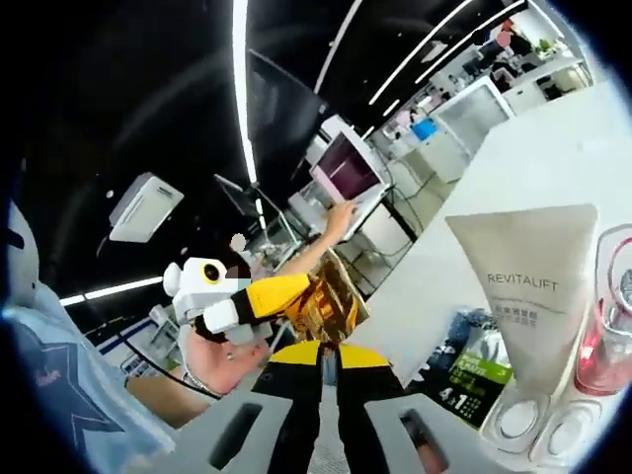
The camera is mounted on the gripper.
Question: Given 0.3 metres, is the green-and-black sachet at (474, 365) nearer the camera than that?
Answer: yes

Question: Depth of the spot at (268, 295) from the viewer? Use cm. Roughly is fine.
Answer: 14 centimetres

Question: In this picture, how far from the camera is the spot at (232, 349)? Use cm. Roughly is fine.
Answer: 18 centimetres

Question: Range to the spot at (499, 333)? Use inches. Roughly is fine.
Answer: 6 inches

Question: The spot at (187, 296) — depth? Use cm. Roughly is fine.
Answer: 17 centimetres

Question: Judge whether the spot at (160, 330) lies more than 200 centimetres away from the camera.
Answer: yes

